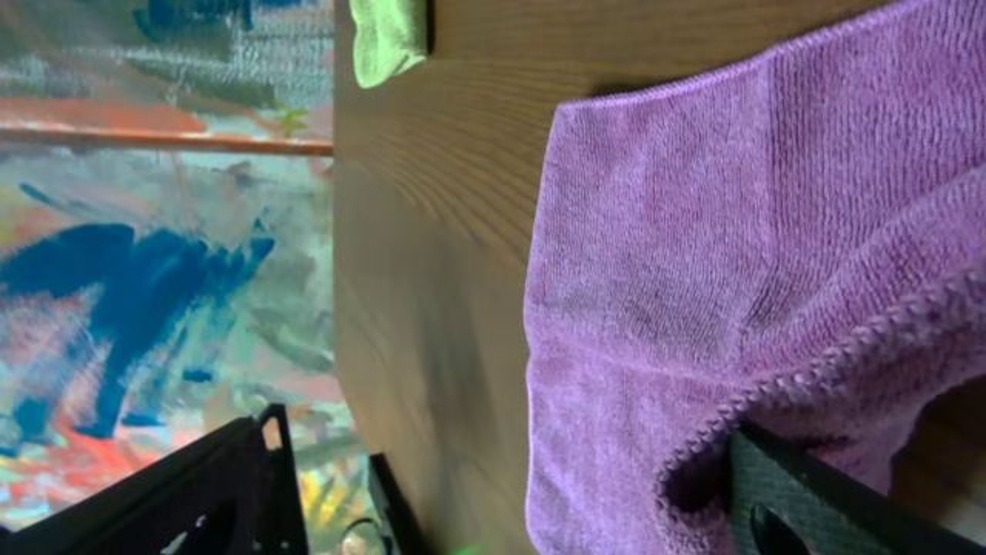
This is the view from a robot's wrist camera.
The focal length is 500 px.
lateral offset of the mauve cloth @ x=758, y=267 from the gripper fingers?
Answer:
9.9 cm right
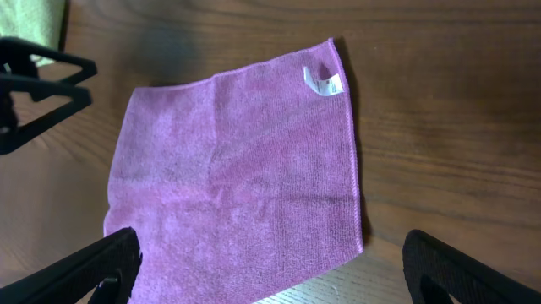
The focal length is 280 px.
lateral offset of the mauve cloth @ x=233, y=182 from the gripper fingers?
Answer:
3.4 cm left
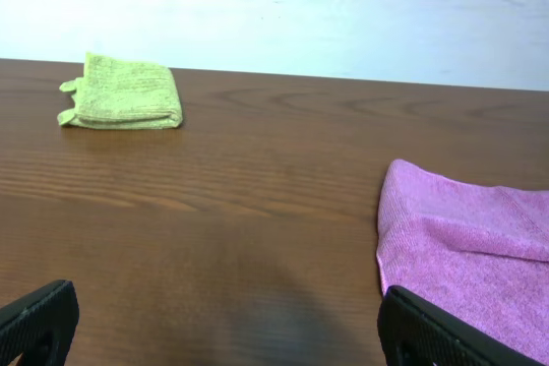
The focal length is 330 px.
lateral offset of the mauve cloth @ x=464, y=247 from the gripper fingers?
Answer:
22.1 cm right
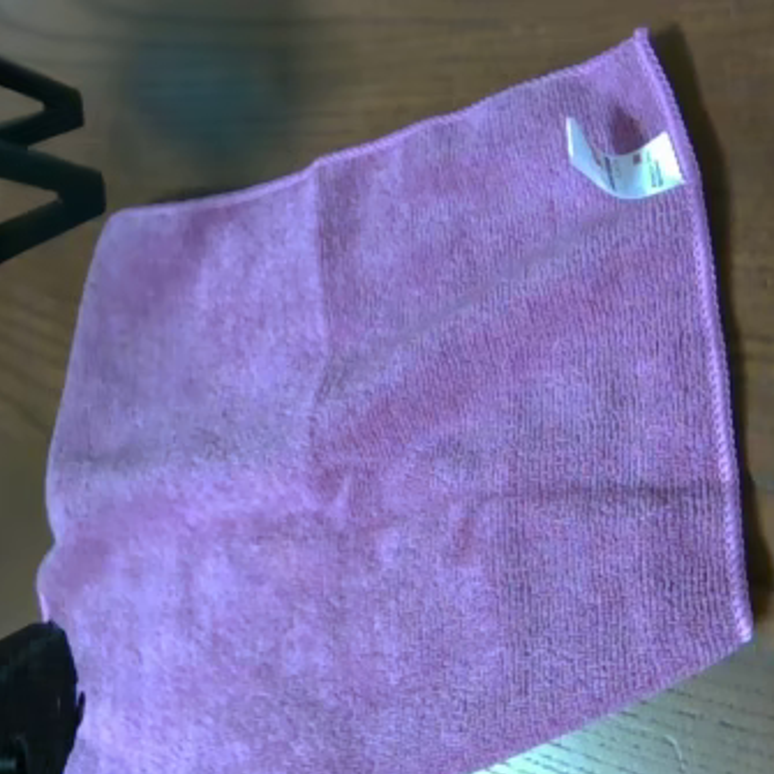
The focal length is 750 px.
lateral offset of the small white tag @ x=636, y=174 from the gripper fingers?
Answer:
6.1 cm right
